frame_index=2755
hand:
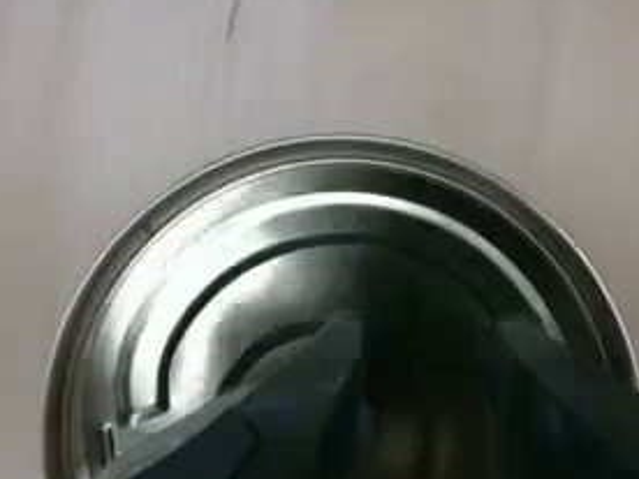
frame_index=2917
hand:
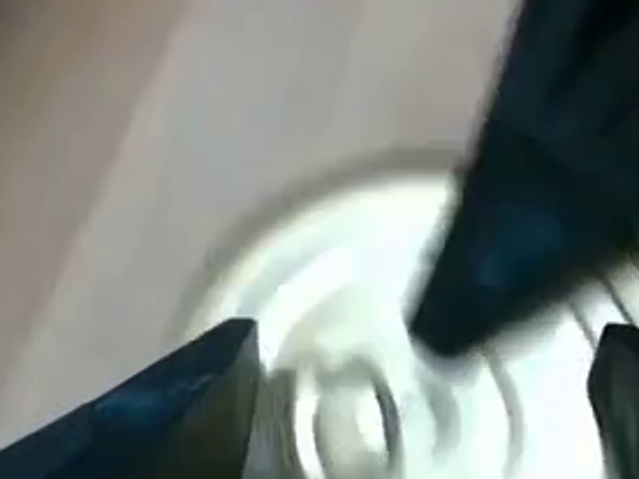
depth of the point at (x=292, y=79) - 20.7 cm
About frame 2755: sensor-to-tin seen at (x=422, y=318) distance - 13.8 cm
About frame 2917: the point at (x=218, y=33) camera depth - 21.1 cm
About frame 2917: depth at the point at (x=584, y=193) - 11.1 cm
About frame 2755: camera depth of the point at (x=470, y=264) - 13.8 cm
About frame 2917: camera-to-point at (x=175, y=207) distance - 18.1 cm
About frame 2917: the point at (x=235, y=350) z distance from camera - 9.3 cm
